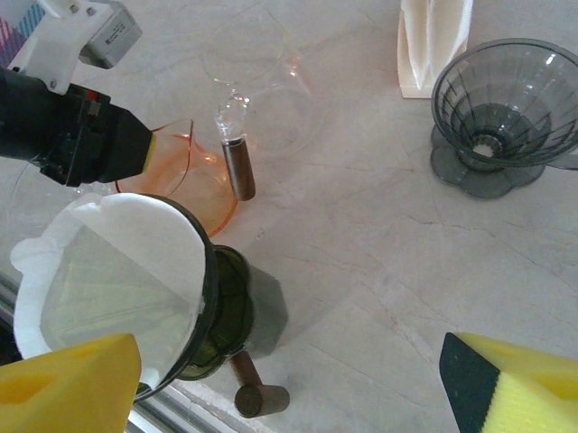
If the robot must leave behind whichever item appears nearer the top of the photo, which of the brown handle @ (257, 389) or the grey dripper @ (502, 108) does it take? the brown handle
Which side, left or right, should the arm veer to deliberately nudge the white filter holder @ (433, 36)? right
What sign is the grey dripper @ (502, 108)'s horizontal offset from centre if leftward counts as positive, positive or negative? negative
If the screen darkens row by row starting at the bottom, which of the brown handle @ (257, 389) or the grey dripper @ (502, 108) goes dark first? the brown handle
If the grey dripper @ (502, 108) were pushed toward the right edge of the photo, would it get horizontally farther from the brown handle @ (257, 389)? yes
